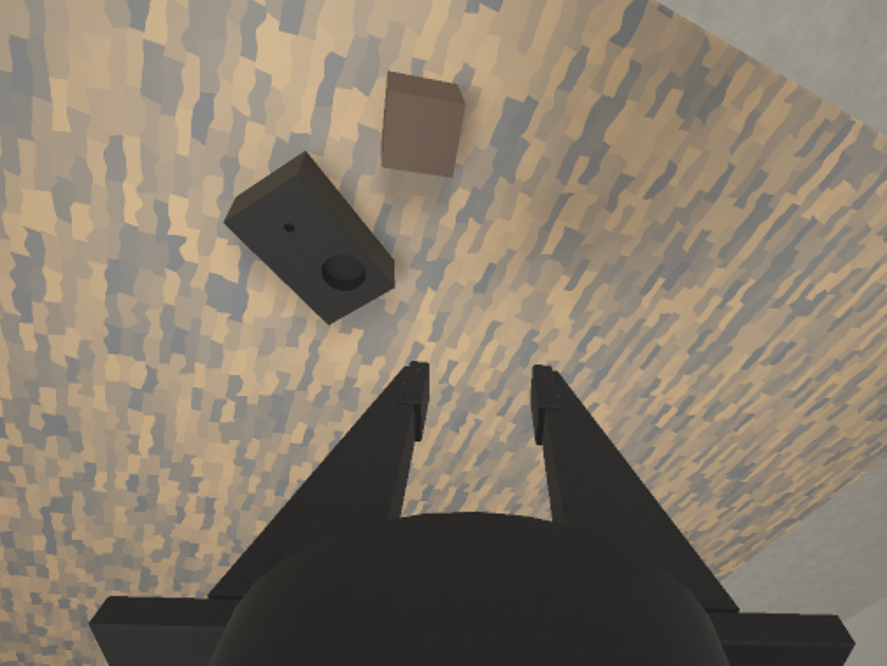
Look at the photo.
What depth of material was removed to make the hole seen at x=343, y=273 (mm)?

12

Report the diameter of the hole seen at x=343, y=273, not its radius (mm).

26

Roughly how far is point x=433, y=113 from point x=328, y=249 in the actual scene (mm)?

100

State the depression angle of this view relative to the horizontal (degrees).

51

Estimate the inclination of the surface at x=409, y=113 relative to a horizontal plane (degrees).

0

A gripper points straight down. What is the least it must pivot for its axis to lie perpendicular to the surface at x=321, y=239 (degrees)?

0

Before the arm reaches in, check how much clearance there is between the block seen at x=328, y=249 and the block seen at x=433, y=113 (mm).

40

